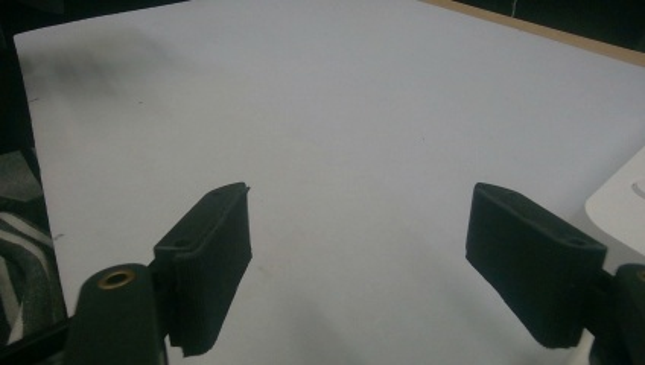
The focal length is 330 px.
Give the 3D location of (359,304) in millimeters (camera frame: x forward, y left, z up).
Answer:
(157, -18, -59)

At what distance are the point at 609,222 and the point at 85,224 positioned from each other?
27.5cm

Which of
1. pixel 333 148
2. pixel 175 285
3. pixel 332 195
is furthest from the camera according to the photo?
pixel 333 148

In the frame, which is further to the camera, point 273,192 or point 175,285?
point 273,192

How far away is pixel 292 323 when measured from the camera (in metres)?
0.15

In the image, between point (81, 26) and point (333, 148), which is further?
point (81, 26)

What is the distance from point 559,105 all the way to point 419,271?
218 mm

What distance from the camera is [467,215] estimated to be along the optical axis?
0.642ft

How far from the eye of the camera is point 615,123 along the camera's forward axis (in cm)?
25.9

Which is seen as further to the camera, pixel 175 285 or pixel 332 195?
pixel 332 195

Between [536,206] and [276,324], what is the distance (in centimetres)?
11.8

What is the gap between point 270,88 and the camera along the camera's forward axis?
0.31 m

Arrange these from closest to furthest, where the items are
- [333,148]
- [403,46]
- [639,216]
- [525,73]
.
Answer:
[639,216] < [333,148] < [525,73] < [403,46]

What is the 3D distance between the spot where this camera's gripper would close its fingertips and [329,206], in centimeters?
9.2

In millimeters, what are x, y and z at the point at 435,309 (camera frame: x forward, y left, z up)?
(155, -54, -60)

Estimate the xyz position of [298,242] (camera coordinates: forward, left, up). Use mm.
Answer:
(184, 13, -34)

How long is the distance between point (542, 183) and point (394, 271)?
0.405 feet

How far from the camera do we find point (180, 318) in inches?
2.62

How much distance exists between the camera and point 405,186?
21.4 cm

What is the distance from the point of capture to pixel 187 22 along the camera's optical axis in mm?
448

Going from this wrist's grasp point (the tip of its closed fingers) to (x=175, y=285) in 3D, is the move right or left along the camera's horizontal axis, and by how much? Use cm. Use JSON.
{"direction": "left", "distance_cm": 3.8}

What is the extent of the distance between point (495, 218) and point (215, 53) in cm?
36.5

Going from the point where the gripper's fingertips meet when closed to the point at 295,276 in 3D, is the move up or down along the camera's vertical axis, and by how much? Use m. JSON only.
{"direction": "down", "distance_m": 0.041}

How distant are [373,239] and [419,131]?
11.2cm

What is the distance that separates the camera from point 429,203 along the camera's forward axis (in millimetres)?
203

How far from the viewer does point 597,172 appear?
220 mm

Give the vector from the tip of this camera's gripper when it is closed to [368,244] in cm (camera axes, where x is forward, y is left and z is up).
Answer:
(7.0, -1.7, -2.8)
